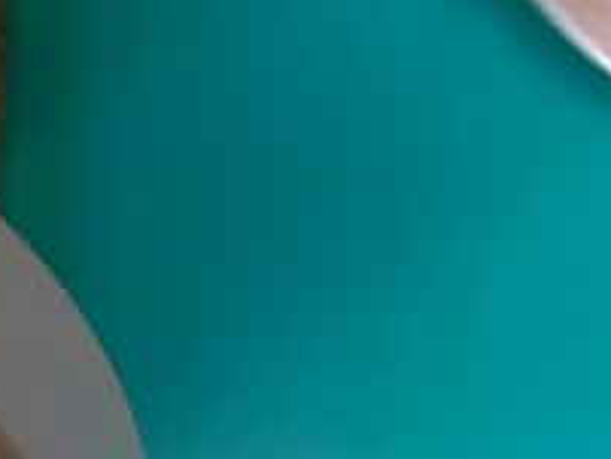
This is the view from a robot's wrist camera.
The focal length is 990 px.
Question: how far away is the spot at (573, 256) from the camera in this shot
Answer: 239 millimeters

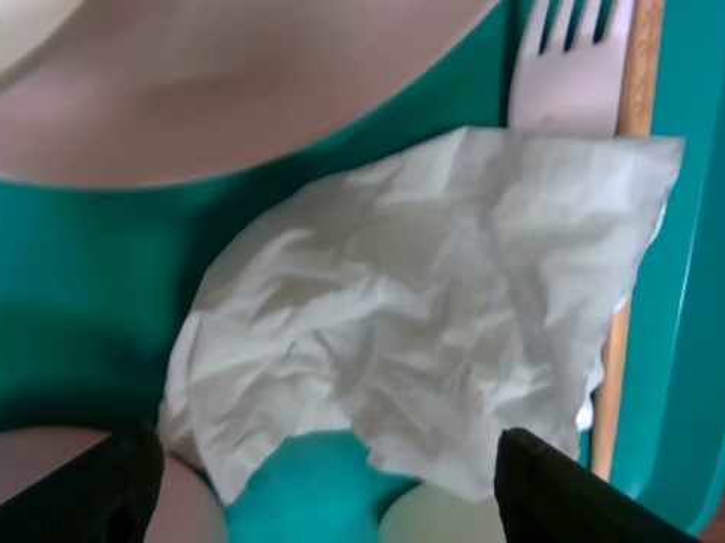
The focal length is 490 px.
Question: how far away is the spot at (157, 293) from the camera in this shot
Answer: 130 millimeters

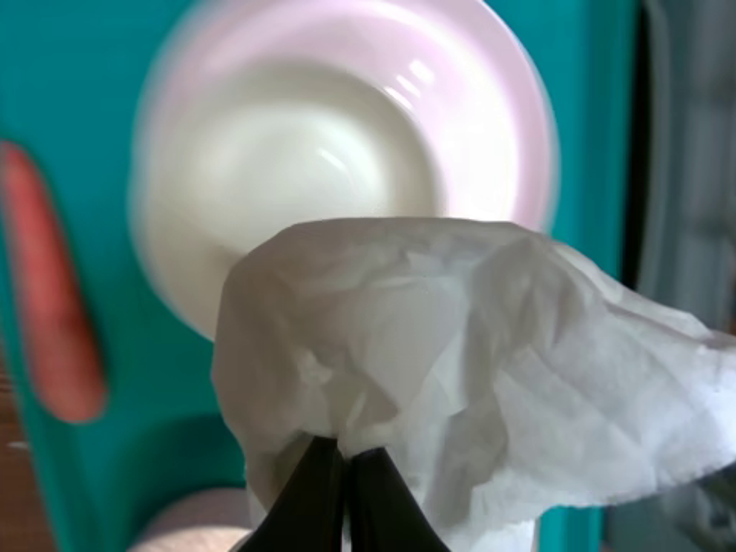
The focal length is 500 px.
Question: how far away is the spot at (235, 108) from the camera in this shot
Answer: 216 millimeters

